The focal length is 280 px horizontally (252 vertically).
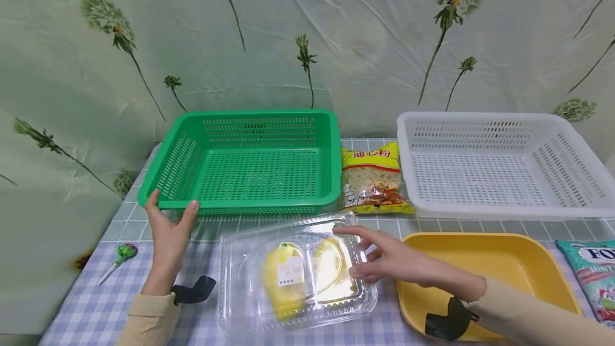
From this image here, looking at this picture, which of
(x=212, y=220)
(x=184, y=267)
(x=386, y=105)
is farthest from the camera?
(x=386, y=105)

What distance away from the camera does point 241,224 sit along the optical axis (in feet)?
1.867

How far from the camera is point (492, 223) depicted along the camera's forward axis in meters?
0.522

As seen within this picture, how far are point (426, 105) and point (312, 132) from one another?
288 millimetres

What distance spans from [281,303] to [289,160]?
0.349 metres

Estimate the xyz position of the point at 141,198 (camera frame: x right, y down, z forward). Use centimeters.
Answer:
(-27.9, 4.6, 49.6)

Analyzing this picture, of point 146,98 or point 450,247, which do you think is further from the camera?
point 146,98

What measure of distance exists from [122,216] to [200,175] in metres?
0.170

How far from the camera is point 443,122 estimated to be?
59.6cm

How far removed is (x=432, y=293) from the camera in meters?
0.447

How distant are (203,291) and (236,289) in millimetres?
65

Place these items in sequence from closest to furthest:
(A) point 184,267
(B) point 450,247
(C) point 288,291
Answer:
(C) point 288,291 → (B) point 450,247 → (A) point 184,267

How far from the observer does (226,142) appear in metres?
0.743

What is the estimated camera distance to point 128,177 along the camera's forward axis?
2.212 feet

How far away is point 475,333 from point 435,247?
135 millimetres

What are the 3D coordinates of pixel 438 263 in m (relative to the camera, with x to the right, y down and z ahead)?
(0.155, 0.118, 0.324)

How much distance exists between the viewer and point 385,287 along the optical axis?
46.8cm

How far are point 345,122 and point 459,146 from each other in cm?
27.2

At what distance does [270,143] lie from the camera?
30.05 inches

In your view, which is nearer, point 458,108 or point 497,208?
point 497,208

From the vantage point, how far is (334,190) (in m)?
0.487

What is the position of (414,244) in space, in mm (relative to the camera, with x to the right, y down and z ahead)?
(176, 129, 453)

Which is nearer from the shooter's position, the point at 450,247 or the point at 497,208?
the point at 450,247
